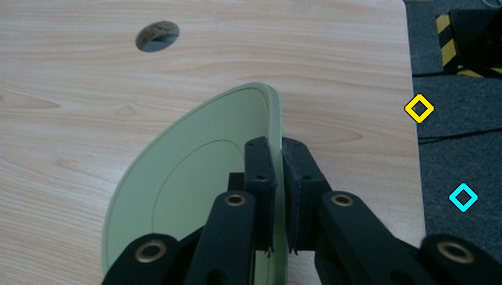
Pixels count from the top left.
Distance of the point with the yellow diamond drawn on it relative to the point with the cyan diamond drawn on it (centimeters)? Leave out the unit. 32
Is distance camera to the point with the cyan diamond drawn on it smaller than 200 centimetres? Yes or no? yes
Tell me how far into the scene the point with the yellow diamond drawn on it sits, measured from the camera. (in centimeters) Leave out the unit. 89
